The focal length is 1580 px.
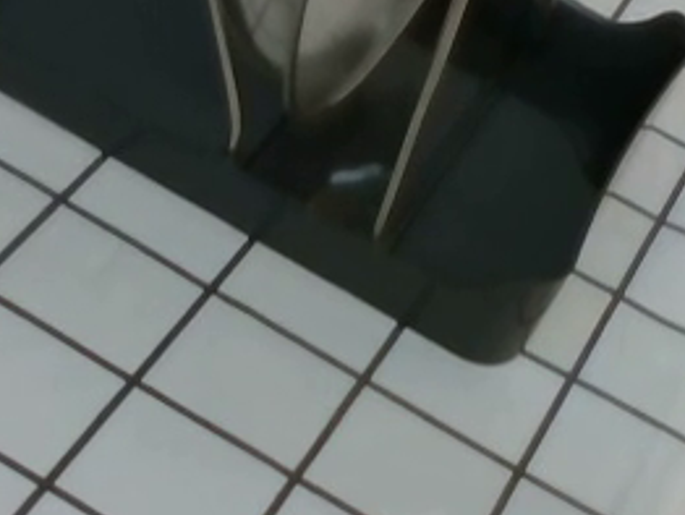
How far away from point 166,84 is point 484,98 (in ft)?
0.341

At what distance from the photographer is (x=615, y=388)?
44.9cm

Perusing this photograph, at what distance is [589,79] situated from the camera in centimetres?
52.5

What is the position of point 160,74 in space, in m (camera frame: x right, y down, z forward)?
(-0.055, -0.055, 0.486)

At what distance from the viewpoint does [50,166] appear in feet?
1.472

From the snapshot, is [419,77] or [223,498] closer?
[223,498]

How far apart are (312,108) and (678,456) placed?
14.0 cm

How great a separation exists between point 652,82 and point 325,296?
141 mm

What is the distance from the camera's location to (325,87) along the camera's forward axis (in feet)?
1.353

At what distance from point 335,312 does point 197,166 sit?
0.184ft

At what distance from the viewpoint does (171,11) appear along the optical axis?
506 mm

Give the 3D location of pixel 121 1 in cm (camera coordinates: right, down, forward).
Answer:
(-6.8, -7.9, 50.3)

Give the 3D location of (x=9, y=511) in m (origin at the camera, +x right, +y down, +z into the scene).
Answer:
(-0.079, 0.060, 0.373)

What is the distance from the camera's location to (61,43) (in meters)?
0.484

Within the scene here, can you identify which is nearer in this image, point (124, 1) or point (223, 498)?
point (223, 498)

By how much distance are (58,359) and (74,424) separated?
0.067 ft

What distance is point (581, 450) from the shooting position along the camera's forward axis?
0.431 meters

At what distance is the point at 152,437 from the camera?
0.396 m

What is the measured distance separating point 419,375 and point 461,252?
50mm

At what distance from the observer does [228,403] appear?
1.342ft

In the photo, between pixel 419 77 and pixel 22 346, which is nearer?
pixel 22 346
